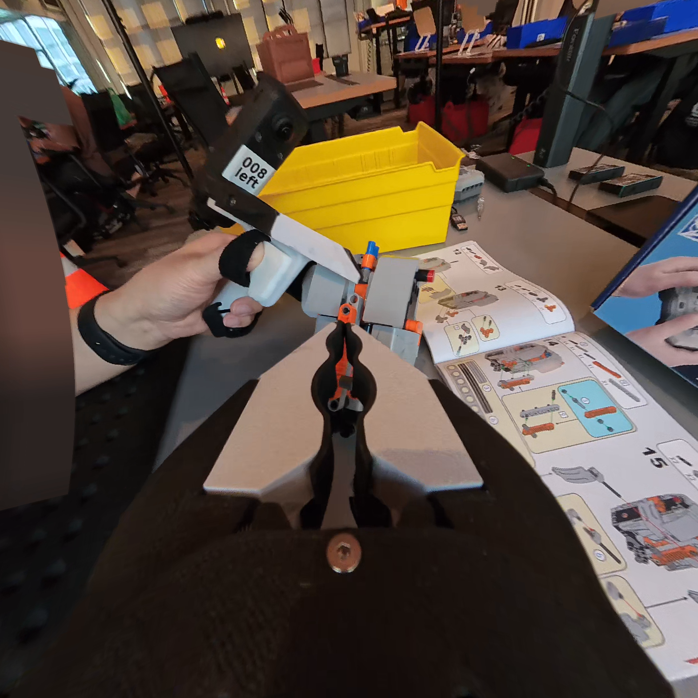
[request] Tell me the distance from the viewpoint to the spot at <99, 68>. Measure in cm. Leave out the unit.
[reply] 476.4
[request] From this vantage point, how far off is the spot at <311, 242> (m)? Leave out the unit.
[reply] 0.175
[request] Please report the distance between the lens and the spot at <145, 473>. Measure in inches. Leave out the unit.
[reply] 8.5
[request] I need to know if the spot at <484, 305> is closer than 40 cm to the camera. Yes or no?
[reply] Yes.
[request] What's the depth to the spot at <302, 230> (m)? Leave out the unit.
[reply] 0.177
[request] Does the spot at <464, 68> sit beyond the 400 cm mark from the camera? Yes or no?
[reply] No.
